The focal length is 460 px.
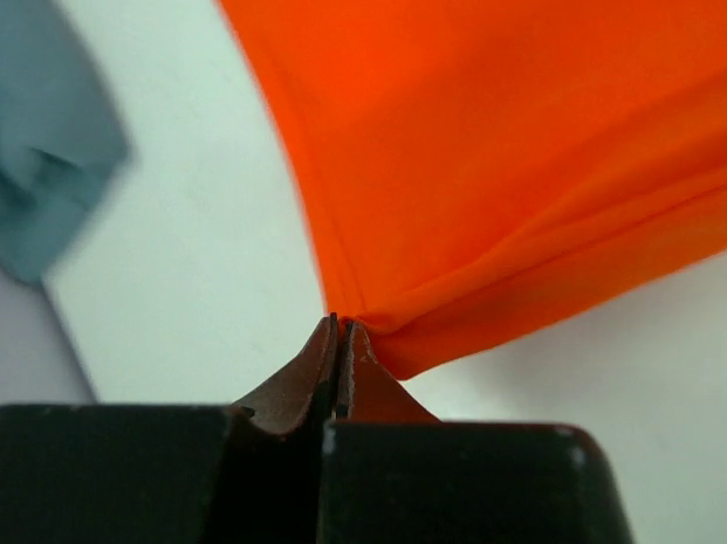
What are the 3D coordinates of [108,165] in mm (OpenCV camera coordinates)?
(-186, -78, 333)

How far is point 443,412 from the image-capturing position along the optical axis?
0.29 m

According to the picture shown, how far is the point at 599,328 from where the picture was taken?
25.7 cm

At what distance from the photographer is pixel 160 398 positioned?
0.34 metres

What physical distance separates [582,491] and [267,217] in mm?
294

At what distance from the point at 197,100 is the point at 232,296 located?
139 millimetres

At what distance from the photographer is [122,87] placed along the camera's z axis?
13.23 inches

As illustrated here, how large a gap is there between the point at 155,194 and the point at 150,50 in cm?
10.2

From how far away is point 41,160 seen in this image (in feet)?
1.09

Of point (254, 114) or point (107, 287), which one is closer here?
point (254, 114)

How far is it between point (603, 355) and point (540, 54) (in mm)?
164

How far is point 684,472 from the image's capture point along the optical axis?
25.0 cm

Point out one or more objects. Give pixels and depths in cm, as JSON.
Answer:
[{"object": "grey-blue cloth", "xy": [43, 157], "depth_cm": 33.2}]

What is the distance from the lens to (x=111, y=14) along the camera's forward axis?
33.4 cm

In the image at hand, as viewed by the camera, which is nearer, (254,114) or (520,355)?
(520,355)

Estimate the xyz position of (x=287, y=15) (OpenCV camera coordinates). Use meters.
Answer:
(-0.046, -0.156, 0.279)

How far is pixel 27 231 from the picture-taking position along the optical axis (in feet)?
1.17

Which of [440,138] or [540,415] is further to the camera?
[540,415]
